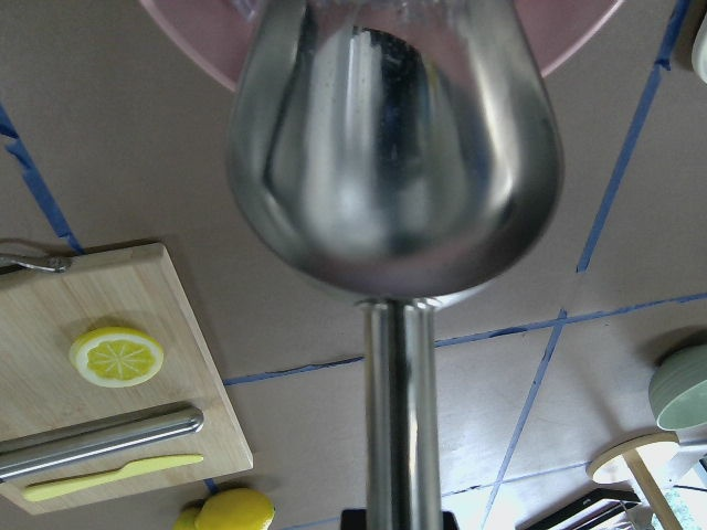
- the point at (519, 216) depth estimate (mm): 105
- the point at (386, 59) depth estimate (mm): 95
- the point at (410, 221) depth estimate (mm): 96
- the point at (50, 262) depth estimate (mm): 336
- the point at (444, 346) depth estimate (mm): 509
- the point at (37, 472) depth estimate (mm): 448
